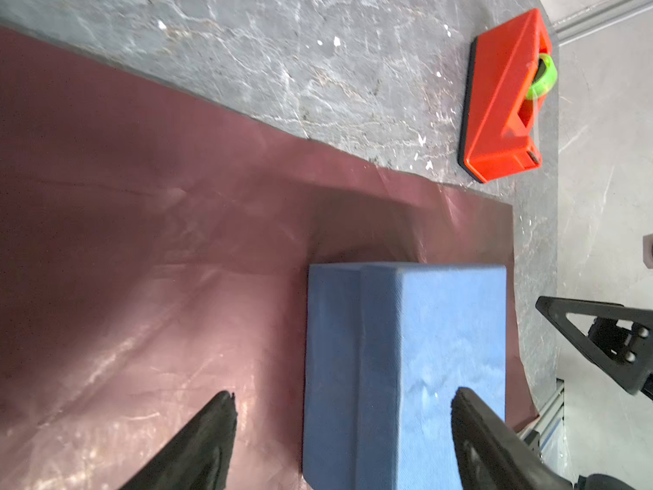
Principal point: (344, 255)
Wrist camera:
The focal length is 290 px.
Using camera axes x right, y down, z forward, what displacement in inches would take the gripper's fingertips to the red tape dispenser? (6.5, -7.4, 7.9)
